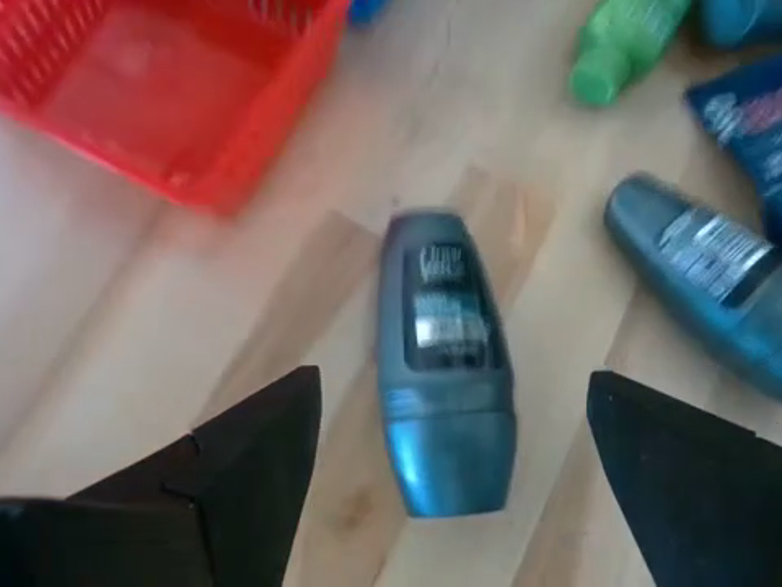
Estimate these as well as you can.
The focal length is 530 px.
If the red tray located at column 142, row 90 is the target, which direction of camera turn would correct the aim, right or left?
left
Which half of a non-mirrored copy of this photo contains the part of the red tray located at column 142, row 90, left or right?
left
